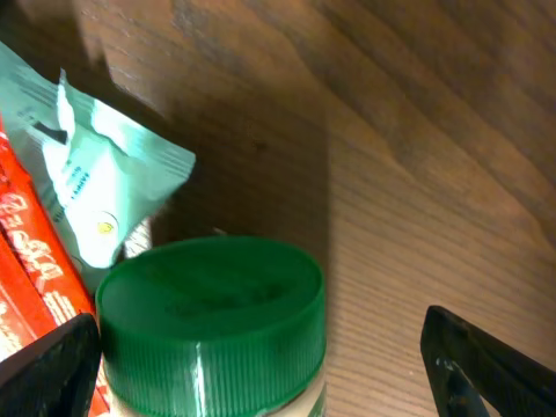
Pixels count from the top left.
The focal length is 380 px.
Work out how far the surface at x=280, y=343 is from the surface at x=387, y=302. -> Looks like 9.2 centimeters.
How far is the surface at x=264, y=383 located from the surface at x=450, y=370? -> They're about 4.1 centimeters apart.
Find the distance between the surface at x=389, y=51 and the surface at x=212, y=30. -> Close to 6.4 centimeters.
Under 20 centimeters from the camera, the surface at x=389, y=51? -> yes
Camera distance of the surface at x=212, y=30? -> 12.3 centimeters or so.
